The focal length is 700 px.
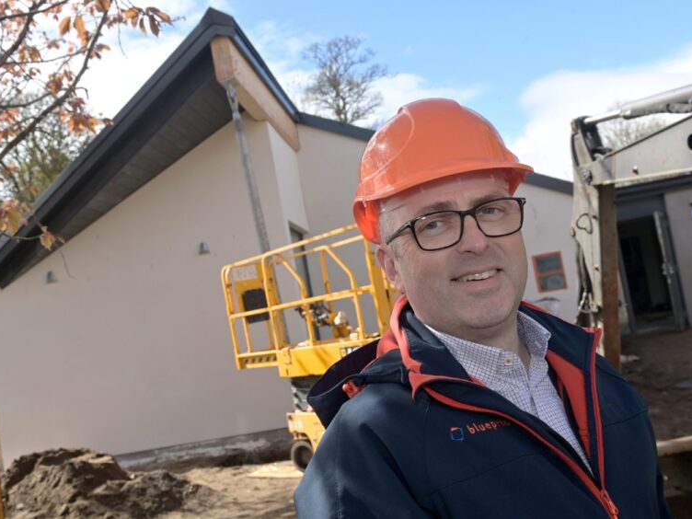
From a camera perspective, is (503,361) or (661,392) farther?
(661,392)

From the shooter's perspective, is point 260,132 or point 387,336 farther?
point 260,132

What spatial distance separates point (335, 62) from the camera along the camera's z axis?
1030 inches

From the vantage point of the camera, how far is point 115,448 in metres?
11.2

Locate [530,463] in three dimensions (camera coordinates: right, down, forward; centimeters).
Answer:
(39, 43, 148)

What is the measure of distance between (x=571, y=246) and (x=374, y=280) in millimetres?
6964

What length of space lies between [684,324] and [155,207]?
12626 millimetres

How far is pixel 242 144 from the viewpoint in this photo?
30.9ft

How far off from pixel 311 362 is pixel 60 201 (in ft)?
16.4

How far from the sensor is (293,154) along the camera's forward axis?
12323mm

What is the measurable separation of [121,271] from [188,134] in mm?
2470

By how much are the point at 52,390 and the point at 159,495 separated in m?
4.22

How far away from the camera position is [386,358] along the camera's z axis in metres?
1.66

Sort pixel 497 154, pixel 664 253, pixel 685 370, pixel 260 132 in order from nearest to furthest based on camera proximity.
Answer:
pixel 497 154 → pixel 260 132 → pixel 685 370 → pixel 664 253

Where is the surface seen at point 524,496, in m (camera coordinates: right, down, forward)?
(0.37, 0.49, 1.44)

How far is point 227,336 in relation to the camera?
35.8 feet

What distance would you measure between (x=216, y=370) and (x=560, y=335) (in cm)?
950

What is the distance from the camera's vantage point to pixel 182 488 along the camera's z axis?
8332 millimetres

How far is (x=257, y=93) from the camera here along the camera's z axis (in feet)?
33.2

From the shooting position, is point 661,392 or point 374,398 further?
point 661,392

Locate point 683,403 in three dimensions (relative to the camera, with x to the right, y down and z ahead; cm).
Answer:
(492, 210, 1018)

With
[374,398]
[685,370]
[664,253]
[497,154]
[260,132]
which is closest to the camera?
[374,398]

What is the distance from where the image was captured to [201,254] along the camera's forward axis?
1101 centimetres
